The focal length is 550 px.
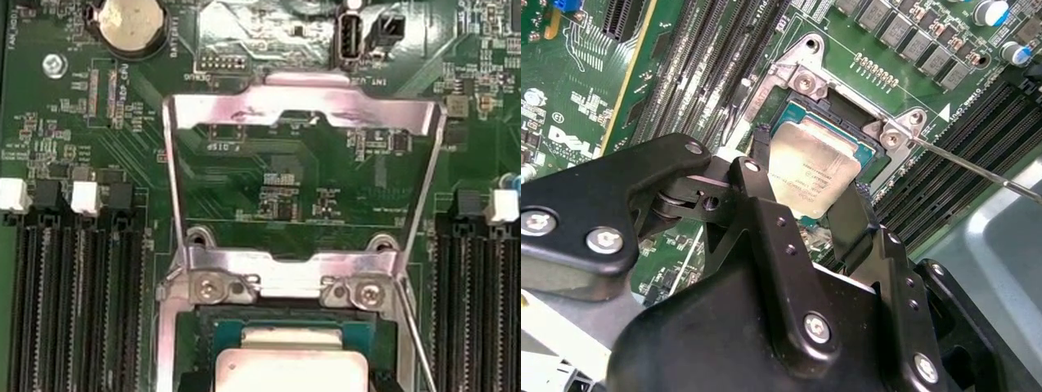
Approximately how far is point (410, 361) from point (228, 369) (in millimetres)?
55

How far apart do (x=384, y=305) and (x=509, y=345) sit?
3.8 centimetres

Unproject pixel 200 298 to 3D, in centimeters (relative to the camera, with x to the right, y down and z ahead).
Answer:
(-1.7, 2.9, 15.9)

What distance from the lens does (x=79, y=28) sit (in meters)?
0.167

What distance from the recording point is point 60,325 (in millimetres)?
161

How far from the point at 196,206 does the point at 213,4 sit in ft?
0.205

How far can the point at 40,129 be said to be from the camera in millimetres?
167

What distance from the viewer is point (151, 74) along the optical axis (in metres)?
0.167

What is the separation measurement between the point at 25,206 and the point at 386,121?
0.107 meters

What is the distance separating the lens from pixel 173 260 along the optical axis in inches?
6.49

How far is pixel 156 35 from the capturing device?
161 millimetres

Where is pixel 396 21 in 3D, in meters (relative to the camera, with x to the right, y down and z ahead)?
(0.040, -0.051, 0.159)

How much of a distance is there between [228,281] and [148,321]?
0.091ft

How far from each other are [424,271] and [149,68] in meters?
0.103

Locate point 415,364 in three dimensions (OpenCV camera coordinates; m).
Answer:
(0.045, 0.049, 0.164)

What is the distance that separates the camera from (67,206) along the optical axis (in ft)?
0.513

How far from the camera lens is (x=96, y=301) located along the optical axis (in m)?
0.163

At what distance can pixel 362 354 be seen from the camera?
0.521 feet
